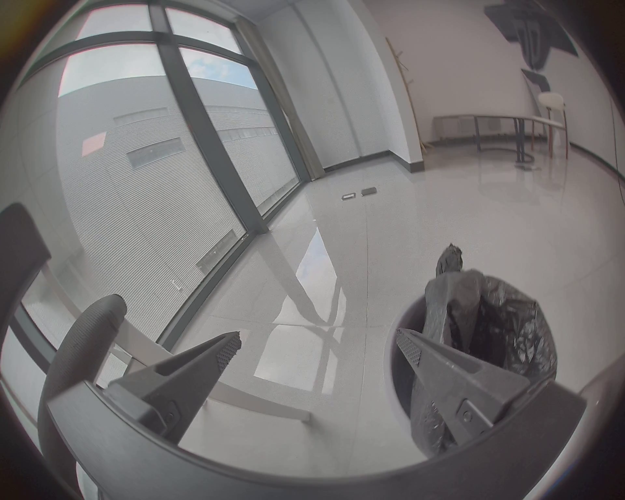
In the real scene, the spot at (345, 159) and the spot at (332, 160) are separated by 20.9 centimetres, point to point.
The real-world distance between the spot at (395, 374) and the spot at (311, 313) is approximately 42.0 centimetres.
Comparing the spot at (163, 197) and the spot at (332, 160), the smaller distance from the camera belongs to the spot at (163, 197).
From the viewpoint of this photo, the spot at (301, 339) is 48.6 centimetres away.
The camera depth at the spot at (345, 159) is 239.1 centimetres.
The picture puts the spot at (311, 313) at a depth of 55.5 centimetres.
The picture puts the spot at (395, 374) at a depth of 15.4 centimetres.
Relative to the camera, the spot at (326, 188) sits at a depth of 176.4 centimetres.
